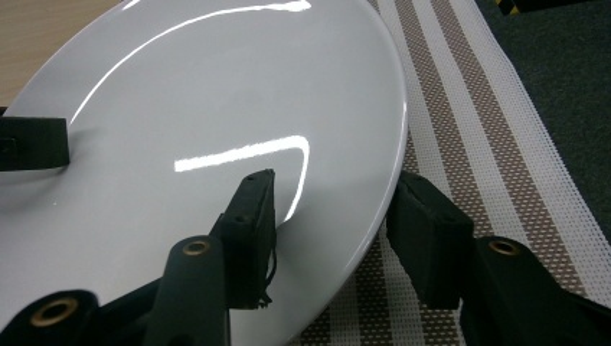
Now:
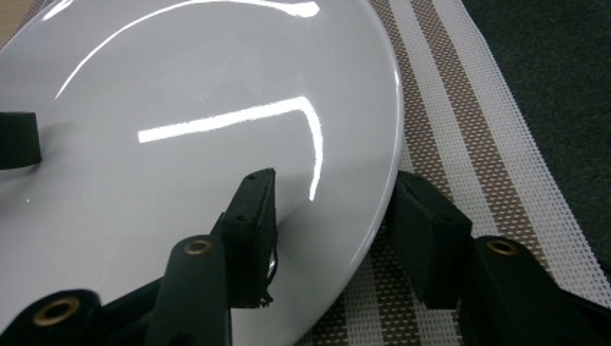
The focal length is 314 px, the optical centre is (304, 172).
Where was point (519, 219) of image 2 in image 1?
[547, 229]
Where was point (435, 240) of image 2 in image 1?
on the gripper
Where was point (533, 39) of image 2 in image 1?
[562, 58]
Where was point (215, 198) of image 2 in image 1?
hidden
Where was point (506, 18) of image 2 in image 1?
[533, 36]
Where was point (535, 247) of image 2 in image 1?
[563, 254]
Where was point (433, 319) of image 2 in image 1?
hidden
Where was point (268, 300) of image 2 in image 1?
on the gripper
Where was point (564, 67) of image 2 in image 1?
[595, 85]
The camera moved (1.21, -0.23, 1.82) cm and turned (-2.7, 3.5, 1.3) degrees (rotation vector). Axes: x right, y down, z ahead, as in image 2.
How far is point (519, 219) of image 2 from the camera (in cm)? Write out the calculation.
Same point in image 1: (547, 229)
Lens distortion: small
Without the rotation = (547, 229) rotated by (2.7, -3.5, -1.3) degrees = (517, 207)
Shift in y = 207 − 219 = -12 px
Pixels from centre = 207 − 172 = 35 px
Depth = (focal length × move down − pixels from centre × move ahead) / shift = (314 × (-0.23) − 35 × 1.82) / (-12) = (-72.22 − 63.7) / (-12) = -135.92 / (-12) = 11.3 cm
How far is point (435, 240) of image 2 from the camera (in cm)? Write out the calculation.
Same point in image 1: it moves with the camera, so can't triangulate
Depth ≈ 6.8 cm
